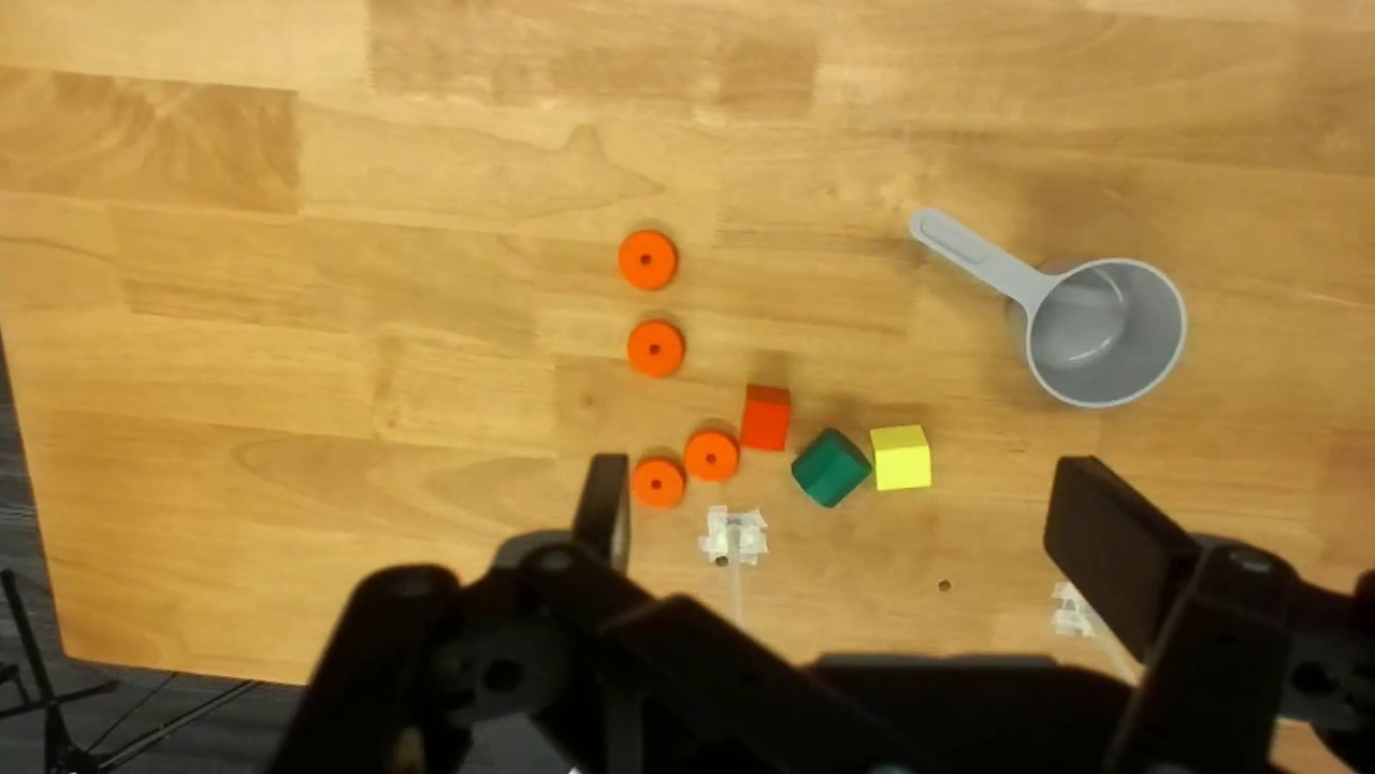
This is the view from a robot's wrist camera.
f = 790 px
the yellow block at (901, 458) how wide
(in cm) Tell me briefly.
A gripper closing on the yellow block at (901, 458) needs an opening of about 3.7 cm.
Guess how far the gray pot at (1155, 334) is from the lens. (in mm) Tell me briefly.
In camera coordinates, the gray pot at (1155, 334) has a depth of 462 mm.
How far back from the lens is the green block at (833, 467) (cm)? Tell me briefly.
The green block at (833, 467) is at a depth of 49.8 cm.
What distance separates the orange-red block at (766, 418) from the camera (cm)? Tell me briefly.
Relative to the camera, the orange-red block at (766, 418) sits at a depth of 49.8 cm.
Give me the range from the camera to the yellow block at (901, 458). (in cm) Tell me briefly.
Seen from the camera, the yellow block at (901, 458) lies at a depth of 50.4 cm.
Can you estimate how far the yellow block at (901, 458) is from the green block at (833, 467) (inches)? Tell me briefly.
Going straight from the green block at (833, 467) to the yellow block at (901, 458) covers 1.8 in.
